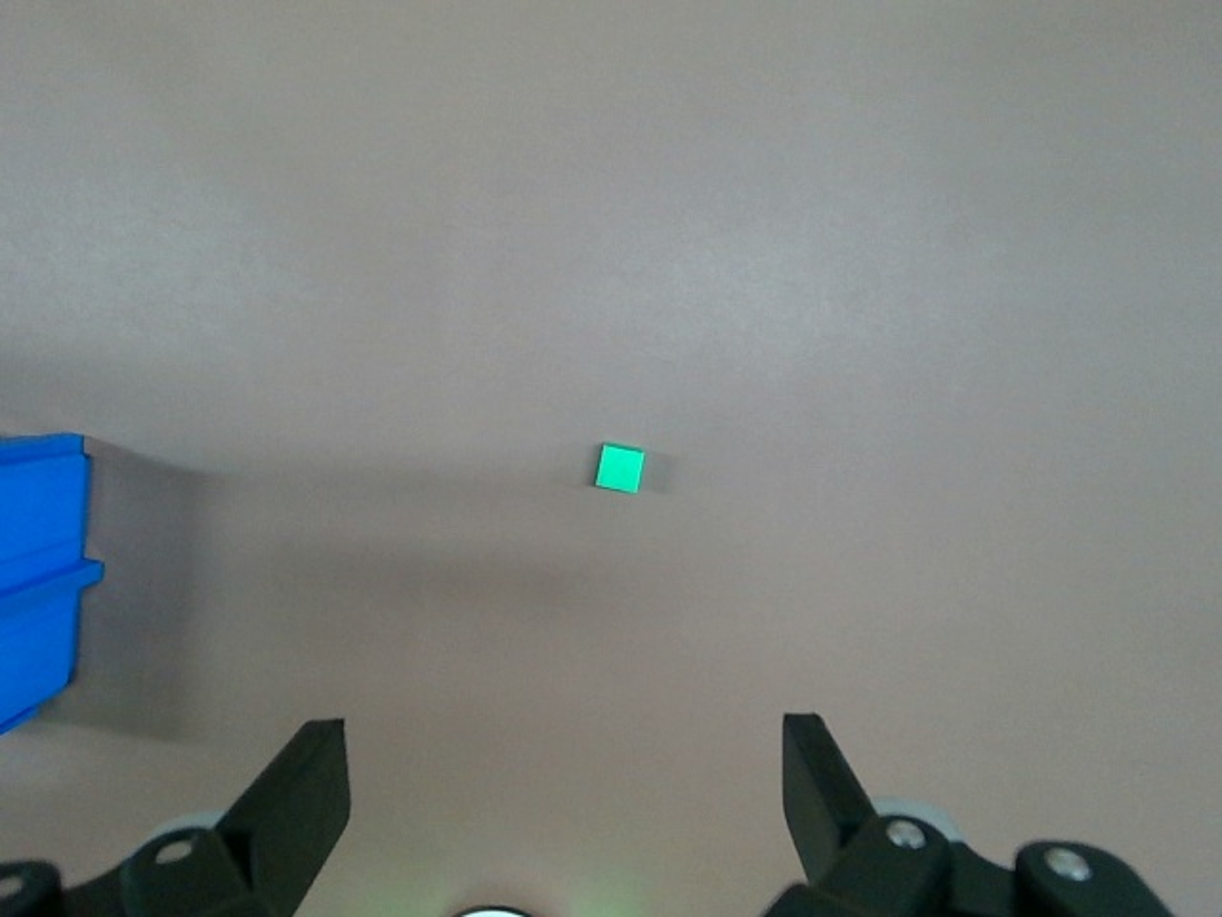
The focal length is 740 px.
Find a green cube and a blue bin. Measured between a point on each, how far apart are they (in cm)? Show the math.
Green cube: at (621, 467), depth ≈ 61.8 cm
Blue bin: at (44, 469), depth ≈ 59.9 cm
Offset in the image plane ≈ 47.2 cm
Depth offset = 61.8 - 59.9 = 1.9 cm
Total distance = √(offset in the image plane² + depth offset²) = √(47.2² + 1.9²) = 47.2 cm
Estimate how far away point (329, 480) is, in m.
0.664
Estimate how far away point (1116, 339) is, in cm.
62.1
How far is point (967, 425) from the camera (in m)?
0.636
